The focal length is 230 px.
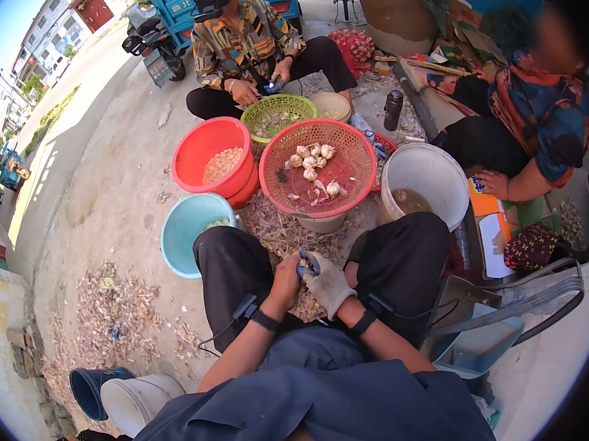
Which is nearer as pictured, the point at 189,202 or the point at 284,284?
the point at 284,284

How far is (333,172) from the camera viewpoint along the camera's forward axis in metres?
0.764

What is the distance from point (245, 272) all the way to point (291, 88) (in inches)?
47.09

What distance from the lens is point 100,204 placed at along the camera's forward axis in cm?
128.3

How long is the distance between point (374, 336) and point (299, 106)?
36.77 inches

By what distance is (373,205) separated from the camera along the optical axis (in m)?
0.963

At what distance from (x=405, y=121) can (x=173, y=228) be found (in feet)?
4.132

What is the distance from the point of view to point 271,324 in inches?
16.83

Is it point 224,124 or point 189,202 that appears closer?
point 189,202

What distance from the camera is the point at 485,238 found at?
21.72 inches

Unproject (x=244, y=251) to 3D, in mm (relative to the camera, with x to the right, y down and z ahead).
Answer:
(-113, 72, 505)

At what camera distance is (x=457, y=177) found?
0.596 metres

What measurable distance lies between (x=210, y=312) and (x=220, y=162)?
74.7cm

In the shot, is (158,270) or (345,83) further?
(158,270)

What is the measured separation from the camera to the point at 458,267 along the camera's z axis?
26.28 inches

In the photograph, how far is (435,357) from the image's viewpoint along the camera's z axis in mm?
444

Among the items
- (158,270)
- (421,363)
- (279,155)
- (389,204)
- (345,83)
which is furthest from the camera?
(158,270)

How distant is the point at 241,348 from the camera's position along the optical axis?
374mm

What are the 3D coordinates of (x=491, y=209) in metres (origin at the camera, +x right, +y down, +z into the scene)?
(0.703, -0.025, 0.573)

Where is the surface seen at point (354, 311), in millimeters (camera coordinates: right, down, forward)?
(124, 187, 427)

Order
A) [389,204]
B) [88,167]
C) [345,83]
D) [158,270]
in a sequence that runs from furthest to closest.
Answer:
[88,167]
[158,270]
[345,83]
[389,204]

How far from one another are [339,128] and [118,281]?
4.806 feet

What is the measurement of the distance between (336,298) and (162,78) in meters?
1.948
